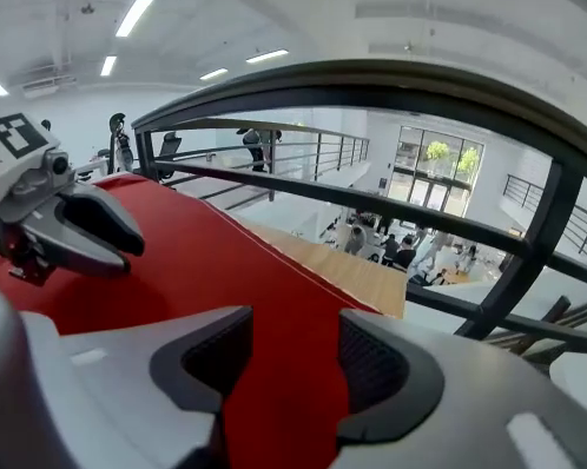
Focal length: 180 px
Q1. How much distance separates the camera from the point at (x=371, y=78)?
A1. 18.8 centimetres

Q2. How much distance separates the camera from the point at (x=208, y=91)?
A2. 34.4 centimetres

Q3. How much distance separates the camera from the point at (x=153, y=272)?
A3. 16.7 centimetres

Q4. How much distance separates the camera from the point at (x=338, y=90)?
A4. 22.2 centimetres

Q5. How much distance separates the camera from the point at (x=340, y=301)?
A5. 15.7 centimetres

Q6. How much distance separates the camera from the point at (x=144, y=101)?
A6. 360.4 centimetres

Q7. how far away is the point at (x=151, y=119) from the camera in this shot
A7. 53.9 centimetres

